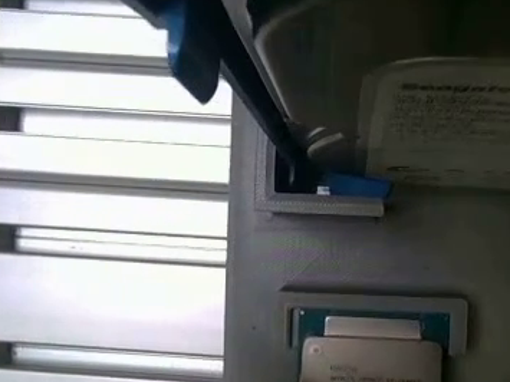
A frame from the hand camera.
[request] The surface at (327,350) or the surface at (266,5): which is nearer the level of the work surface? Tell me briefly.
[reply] The surface at (327,350) is lower.
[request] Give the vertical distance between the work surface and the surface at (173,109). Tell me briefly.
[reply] Its height is 0.0 cm.
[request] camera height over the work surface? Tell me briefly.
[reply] It's 18.2 cm up.
